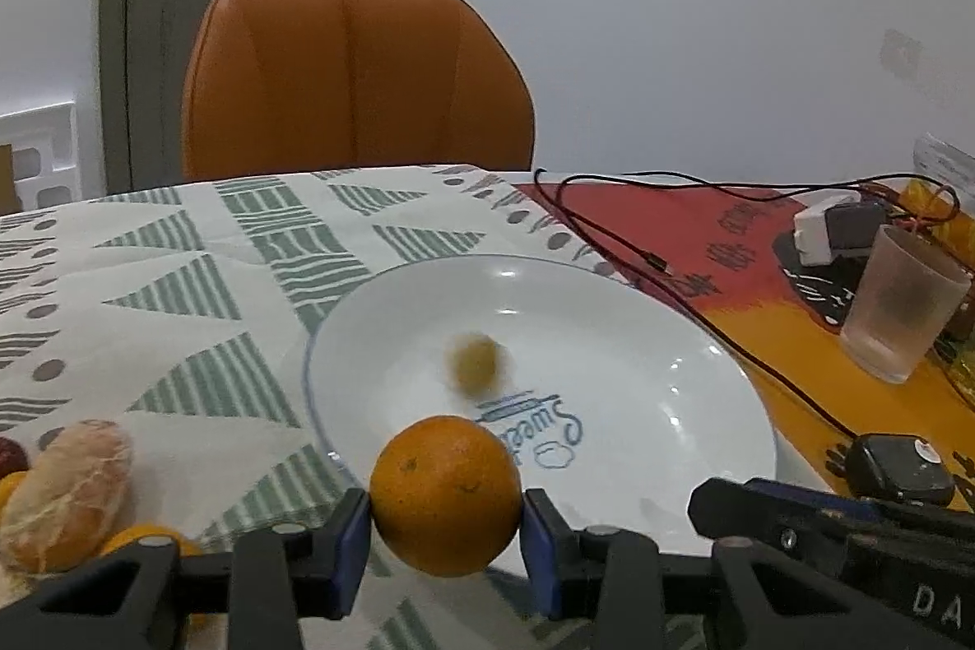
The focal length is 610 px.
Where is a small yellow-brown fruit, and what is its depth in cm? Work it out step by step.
Location: (476, 364)
Edge pixels: (472, 401), (478, 333)
Size in pixels = √((478 − 472)² + (401 − 333)²) = 68 px
Physical size ≈ 3.2 cm
Distance from the camera = focal length × physical size ÷ size in pixels = 610 × 3.2 ÷ 68 = 28.7 cm
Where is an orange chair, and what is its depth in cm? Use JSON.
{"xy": [357, 81], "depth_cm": 73.0}
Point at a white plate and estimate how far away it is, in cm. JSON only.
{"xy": [661, 336], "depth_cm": 31.0}
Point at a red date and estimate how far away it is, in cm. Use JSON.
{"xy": [1, 461], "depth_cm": 19.3}
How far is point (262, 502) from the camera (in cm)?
22.4
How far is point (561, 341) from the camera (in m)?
0.321
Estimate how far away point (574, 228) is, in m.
0.493
